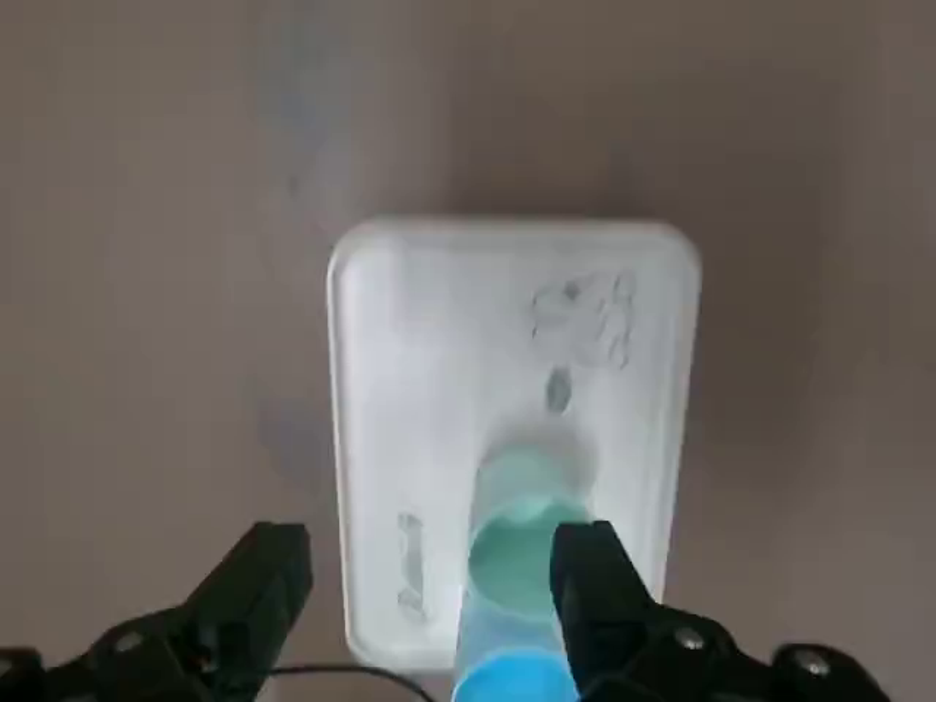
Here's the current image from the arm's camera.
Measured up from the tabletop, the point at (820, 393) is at 0 mm.
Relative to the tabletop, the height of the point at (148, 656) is 265 mm.
